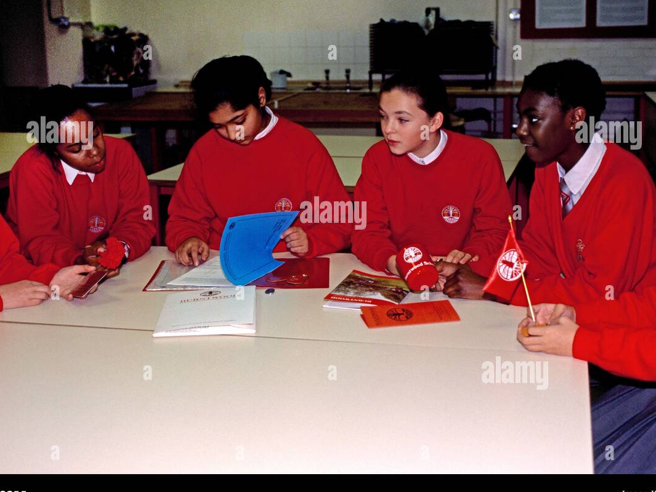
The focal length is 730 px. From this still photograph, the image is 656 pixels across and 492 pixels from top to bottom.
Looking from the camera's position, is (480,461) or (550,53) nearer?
(480,461)

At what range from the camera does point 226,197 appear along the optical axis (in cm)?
250

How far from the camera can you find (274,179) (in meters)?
2.48

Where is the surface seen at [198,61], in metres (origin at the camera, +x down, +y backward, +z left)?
(-1.59, -6.32, 1.12)

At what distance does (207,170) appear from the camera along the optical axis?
2474 mm

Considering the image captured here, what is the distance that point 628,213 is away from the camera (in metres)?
1.78

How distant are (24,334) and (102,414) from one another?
1.46 ft

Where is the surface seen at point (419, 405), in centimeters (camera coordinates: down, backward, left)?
(28, -128, -16)

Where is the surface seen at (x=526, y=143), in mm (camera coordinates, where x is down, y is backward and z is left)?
(-271, -1921, -524)

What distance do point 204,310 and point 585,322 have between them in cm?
86

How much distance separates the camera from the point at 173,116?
4706mm

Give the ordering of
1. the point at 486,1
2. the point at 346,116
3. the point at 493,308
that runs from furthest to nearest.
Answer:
the point at 486,1
the point at 346,116
the point at 493,308

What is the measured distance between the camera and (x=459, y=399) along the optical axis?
4.25ft

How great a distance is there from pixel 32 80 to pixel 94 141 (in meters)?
3.81

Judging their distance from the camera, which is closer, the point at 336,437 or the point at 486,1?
the point at 336,437

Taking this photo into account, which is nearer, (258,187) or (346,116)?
(258,187)

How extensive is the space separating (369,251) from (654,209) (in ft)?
2.47

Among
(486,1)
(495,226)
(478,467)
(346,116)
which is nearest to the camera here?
(478,467)

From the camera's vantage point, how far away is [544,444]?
3.79 ft

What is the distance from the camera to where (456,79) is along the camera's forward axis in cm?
575

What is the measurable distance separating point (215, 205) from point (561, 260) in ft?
3.81

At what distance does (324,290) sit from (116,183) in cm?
99

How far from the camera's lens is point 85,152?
88.7 inches
